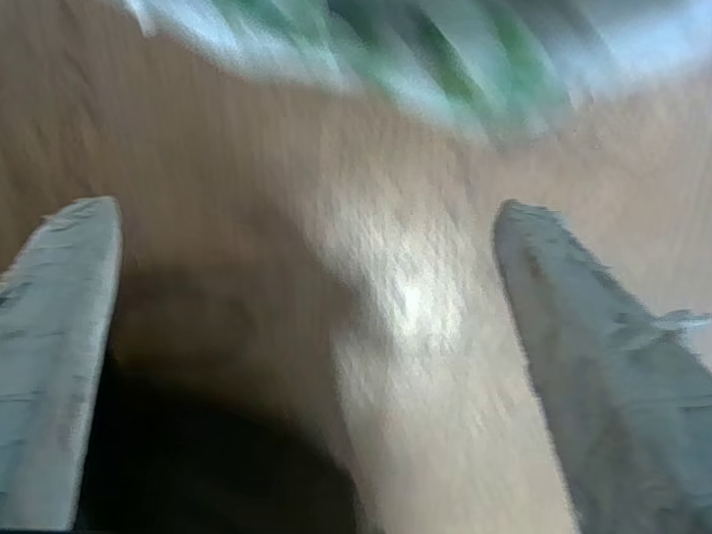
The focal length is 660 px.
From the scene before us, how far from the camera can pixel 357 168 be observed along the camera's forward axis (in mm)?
473

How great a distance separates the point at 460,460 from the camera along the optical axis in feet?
2.02

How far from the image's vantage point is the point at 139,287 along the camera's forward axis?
0.50 meters

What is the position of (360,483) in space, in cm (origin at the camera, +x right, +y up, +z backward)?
(0.2, -20.2, -62.2)

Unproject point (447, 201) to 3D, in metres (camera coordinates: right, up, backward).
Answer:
(0.064, 0.048, -0.492)

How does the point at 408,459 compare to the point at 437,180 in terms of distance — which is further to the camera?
the point at 408,459

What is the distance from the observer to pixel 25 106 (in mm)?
428

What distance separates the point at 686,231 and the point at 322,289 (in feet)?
0.89

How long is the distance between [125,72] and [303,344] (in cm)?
25.4

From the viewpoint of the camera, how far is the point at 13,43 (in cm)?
40.8

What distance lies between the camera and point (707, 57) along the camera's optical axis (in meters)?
0.46

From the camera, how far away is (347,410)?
578 millimetres

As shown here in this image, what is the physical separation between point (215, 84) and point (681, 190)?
1.120 feet

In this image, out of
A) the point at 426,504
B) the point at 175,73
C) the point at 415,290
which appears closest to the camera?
the point at 175,73

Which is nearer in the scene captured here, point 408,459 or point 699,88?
point 699,88

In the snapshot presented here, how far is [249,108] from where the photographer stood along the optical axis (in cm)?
44.5

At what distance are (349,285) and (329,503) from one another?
0.576ft

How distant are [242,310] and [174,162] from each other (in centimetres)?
13.2

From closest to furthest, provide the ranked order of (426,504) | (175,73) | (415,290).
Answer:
(175,73)
(415,290)
(426,504)

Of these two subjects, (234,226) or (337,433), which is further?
(337,433)

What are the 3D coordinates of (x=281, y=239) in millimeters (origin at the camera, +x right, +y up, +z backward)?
(-58, 20, -495)

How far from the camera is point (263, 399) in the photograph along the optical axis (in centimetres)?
56.5

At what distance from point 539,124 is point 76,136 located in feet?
1.06
